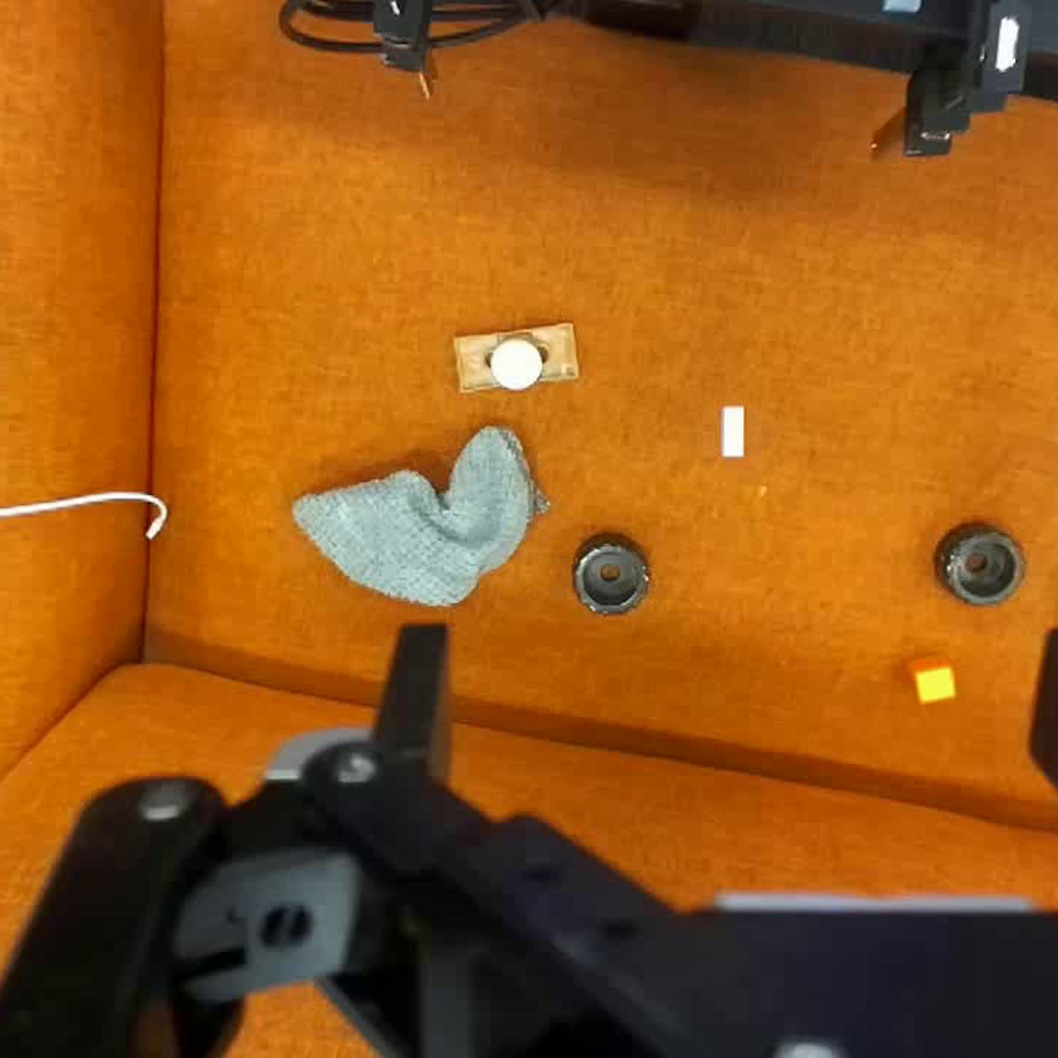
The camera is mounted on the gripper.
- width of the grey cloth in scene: 10.8 cm
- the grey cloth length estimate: 16.8 cm
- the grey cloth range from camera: 79.6 cm
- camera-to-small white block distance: 82.8 cm
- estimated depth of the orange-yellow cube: 83.4 cm
